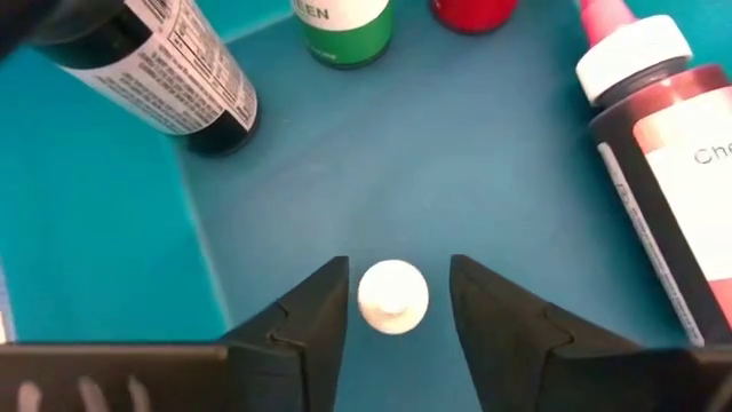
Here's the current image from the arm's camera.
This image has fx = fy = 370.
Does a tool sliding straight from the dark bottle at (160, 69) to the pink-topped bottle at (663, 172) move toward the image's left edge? no
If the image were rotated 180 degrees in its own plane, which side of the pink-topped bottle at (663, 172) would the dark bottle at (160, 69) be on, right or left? right
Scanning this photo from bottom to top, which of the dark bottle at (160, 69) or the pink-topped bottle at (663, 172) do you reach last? the dark bottle
